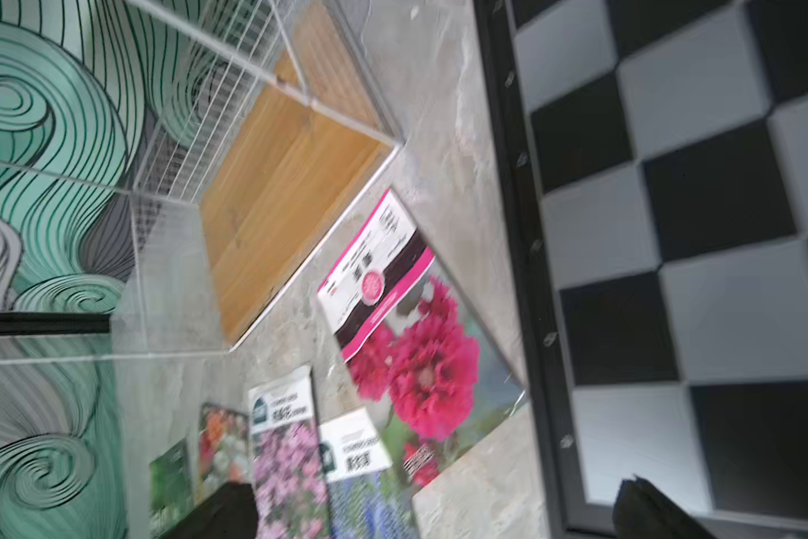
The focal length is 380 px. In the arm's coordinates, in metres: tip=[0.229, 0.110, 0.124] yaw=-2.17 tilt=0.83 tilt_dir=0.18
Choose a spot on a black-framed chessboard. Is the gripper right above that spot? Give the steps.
Black-framed chessboard: pixel (727, 243)
Spot straight below the gripper: (554, 426)
Gap right in the picture ≈ 0.063 m
Gap up in the picture ≈ 0.069 m
Picture right, in the arm's axes = (cos(yaw), sin(yaw)) = (cos(-2.17), sin(-2.17)) = (-0.564, -0.826)
Picture up, in the arm's axes = (-sin(yaw), cos(yaw)) = (0.826, -0.564)
Move = gap right * picture right + gap up * picture up = 0.063 * (-0.564, -0.826) + 0.069 * (0.826, -0.564) = (0.021, -0.091) m
Goal = tip + move = (0.229, 0.110) + (0.021, -0.091) = (0.250, 0.019) m
Distance to move = sqrt(0.021^2 + (-0.091)^2) = 0.093 m
Lined up (within 0.02 m)? 0.093 >= 0.02, so no
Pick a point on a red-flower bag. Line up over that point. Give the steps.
Red-flower bag: pixel (405, 332)
Spot straight below the gripper: (554, 426)
Gap right in the picture ≈ -0.119 m
Gap up in the picture ≈ 0.035 m
Picture right, in the arm's axes = (cos(yaw), sin(yaw)) = (cos(-2.17), sin(-2.17)) = (-0.564, -0.826)
Picture up, in the arm's axes = (-sin(yaw), cos(yaw)) = (0.826, -0.564)
Move = gap right * picture right + gap up * picture up = -0.119 * (-0.564, -0.826) + 0.035 * (0.826, -0.564) = (0.096, 0.079) m
Goal = tip + move = (0.229, 0.110) + (0.096, 0.079) = (0.325, 0.189) m
Distance to move = sqrt(0.096^2 + 0.079^2) = 0.124 m
Lined up before the move (within 0.02 m)? 0.124 >= 0.02, so no
